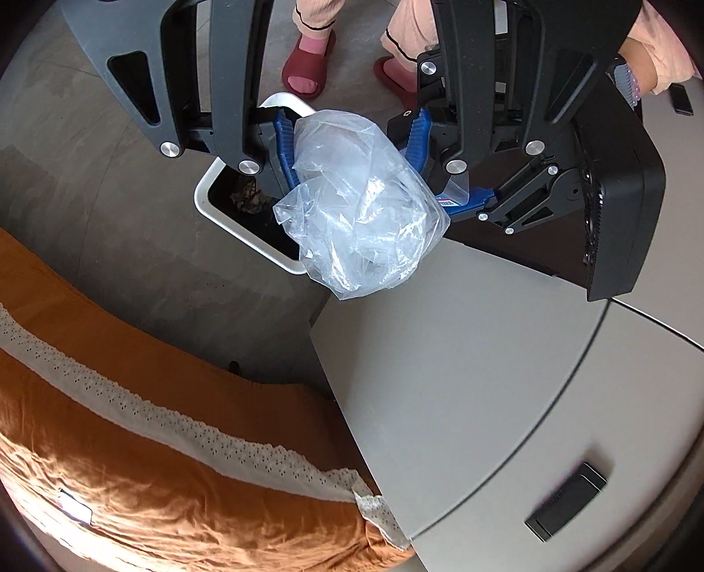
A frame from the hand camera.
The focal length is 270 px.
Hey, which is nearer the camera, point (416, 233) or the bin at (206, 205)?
Point (416, 233)
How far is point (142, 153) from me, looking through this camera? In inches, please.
17.8 inches
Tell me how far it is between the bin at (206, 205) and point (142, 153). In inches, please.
16.0 inches
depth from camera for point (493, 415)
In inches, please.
8.5 inches
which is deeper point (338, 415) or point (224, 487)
Point (338, 415)
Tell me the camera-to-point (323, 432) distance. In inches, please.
20.7 inches
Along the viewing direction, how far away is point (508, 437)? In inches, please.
7.4 inches
